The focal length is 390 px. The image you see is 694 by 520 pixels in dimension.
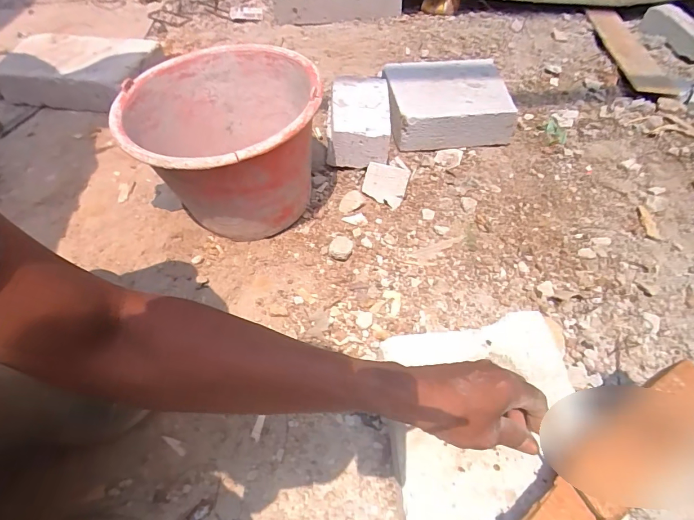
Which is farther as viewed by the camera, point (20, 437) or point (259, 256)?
point (259, 256)

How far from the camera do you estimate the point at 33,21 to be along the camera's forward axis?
1.168 metres

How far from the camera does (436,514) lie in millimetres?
363

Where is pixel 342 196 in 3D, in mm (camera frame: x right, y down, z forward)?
(-7, -110, 683)

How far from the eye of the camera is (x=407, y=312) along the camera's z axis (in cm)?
56.4

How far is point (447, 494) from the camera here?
37.0 centimetres

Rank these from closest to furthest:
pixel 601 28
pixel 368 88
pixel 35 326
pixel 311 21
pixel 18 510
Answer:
pixel 35 326 < pixel 18 510 < pixel 368 88 < pixel 601 28 < pixel 311 21

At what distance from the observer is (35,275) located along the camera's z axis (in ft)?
0.747

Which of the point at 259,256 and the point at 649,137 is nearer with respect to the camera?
the point at 259,256

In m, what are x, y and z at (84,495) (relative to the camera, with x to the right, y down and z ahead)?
(-0.281, 0.252, 0.421)

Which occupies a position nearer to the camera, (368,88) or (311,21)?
(368,88)

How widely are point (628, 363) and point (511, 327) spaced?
187mm

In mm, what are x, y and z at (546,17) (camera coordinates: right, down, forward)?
(518, -629, 1020)

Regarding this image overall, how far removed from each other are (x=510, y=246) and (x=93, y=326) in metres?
0.559

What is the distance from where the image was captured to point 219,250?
24.56 inches

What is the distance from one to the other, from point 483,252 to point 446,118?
0.256 meters

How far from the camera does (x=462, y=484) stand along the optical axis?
1.230 feet

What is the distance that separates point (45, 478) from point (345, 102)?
67.0 cm

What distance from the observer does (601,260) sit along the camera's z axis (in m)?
0.595

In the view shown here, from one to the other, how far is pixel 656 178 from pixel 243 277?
2.402ft

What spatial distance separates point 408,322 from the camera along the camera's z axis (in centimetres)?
55.3

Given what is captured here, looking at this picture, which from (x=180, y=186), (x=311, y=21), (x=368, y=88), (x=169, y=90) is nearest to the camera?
(x=180, y=186)

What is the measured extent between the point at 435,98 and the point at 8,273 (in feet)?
2.252
